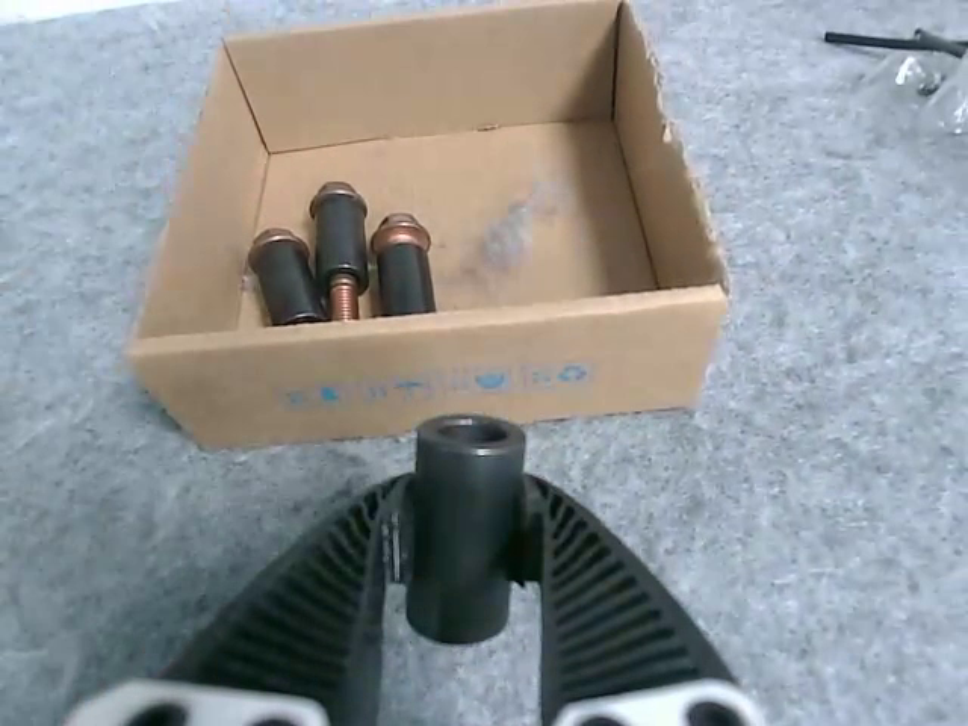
How far into the scene is the upright dark sleeve at (x=466, y=507), counting from the camera? I need it in centimetres. Leave out the unit. 11.8
How far does the camera sit from the cardboard box at (x=424, y=378)? I need it in centimetres. Leave out the unit. 18.3
Estimate the upright dark sleeve at (x=466, y=507)'s real width, not how big it looks in the image. I need it in centimetres. Leave out the unit. 2.0
How much distance lies between the upright dark sleeve at (x=466, y=507) and the cardboard box at (x=424, y=378), point to point? I need it in centimetres. Leave out the unit. 7.0
